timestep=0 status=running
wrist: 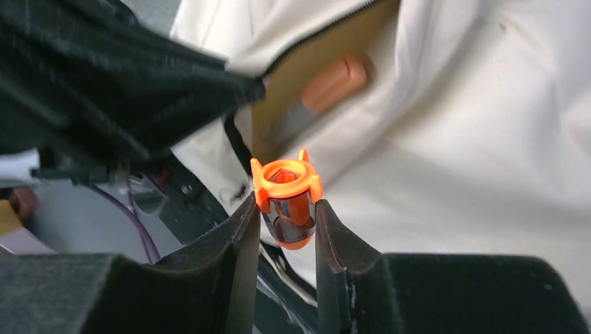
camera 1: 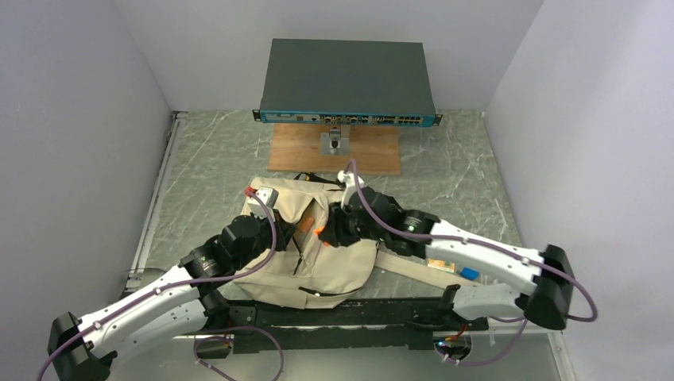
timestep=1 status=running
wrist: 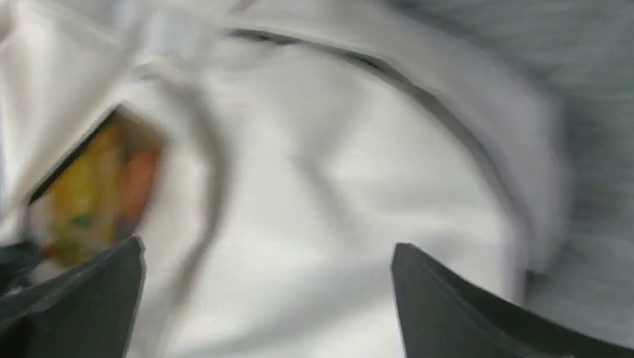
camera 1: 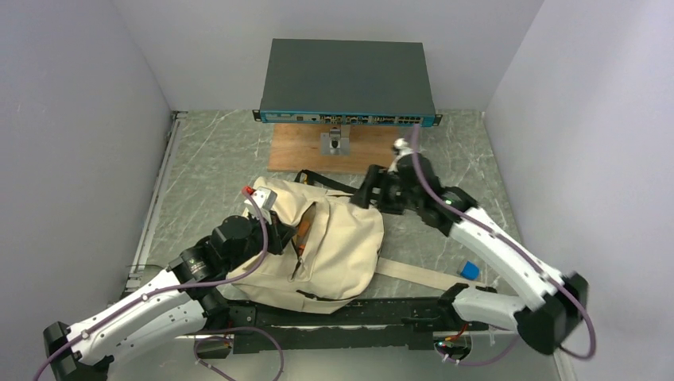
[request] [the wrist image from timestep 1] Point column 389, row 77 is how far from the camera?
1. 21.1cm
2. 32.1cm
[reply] 1
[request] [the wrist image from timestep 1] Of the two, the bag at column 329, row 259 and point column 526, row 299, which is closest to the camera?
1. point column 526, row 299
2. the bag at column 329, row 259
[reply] 2
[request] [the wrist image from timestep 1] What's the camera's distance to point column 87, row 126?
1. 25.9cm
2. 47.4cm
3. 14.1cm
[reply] 1
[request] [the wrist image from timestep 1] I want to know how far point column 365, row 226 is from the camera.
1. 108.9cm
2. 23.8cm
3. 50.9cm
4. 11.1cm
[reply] 2
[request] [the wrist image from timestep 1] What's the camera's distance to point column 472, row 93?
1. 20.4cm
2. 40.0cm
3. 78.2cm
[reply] 1
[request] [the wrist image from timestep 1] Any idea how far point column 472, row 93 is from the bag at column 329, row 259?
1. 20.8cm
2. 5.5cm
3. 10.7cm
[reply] 3
